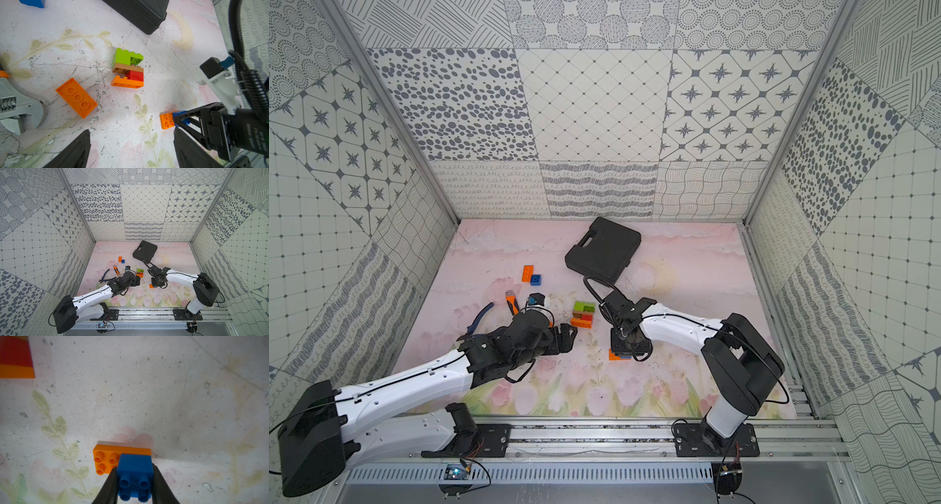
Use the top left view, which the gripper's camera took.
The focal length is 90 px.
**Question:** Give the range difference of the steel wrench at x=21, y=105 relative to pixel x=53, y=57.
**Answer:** about -0.04 m

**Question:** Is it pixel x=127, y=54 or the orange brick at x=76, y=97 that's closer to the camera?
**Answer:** the orange brick at x=76, y=97

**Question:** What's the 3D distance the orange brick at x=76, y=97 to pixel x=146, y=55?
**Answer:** about 0.19 m

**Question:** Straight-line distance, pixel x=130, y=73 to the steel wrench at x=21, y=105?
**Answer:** about 0.17 m

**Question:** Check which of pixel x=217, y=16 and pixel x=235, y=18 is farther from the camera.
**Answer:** pixel x=217, y=16

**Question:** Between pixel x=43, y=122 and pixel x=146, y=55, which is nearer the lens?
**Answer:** pixel x=43, y=122

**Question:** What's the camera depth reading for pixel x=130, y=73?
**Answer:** about 0.20 m

